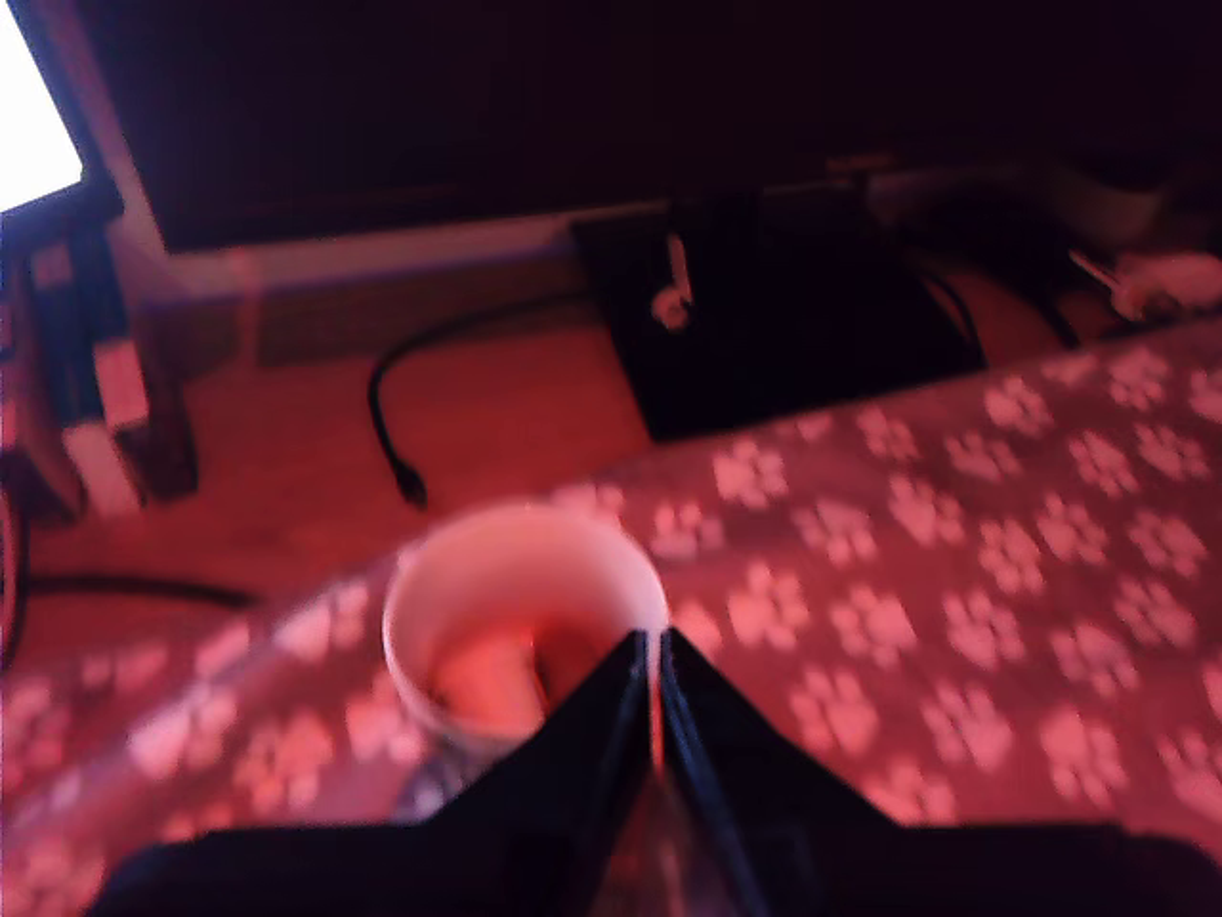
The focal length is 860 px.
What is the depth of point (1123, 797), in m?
0.303
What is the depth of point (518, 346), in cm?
44.1
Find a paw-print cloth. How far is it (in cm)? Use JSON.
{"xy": [957, 581], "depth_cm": 35.3}
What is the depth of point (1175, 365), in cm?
43.0
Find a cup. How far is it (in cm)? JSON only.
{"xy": [510, 583], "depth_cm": 29.3}
